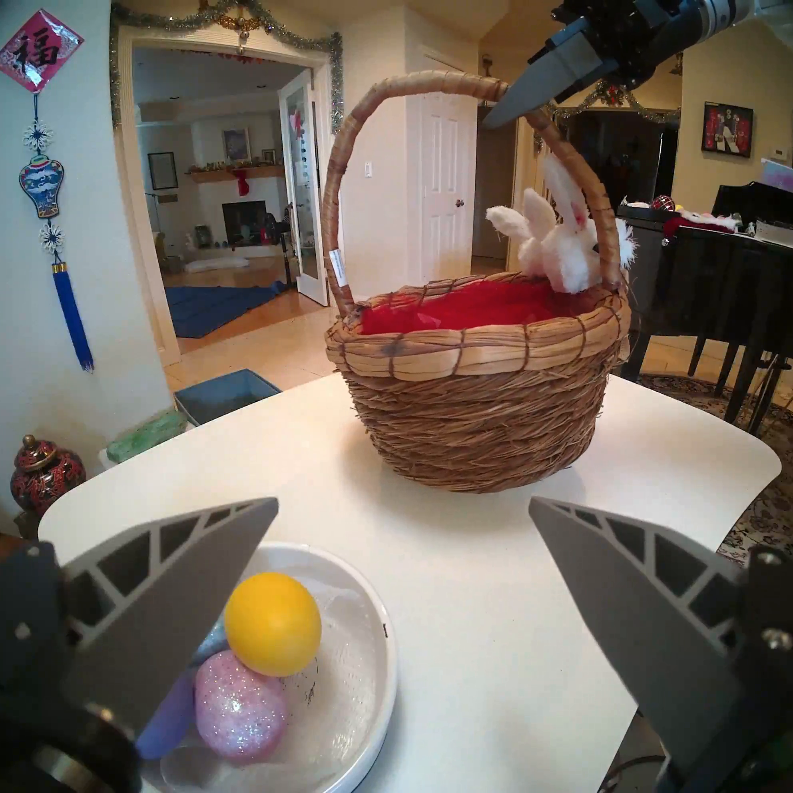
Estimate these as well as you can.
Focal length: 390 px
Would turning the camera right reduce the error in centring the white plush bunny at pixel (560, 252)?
yes
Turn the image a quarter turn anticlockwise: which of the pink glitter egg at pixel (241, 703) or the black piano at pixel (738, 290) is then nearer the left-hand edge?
the black piano
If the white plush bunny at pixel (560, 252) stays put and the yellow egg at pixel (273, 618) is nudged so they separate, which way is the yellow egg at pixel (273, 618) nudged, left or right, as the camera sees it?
left
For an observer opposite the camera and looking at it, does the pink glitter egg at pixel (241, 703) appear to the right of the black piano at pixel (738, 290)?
yes
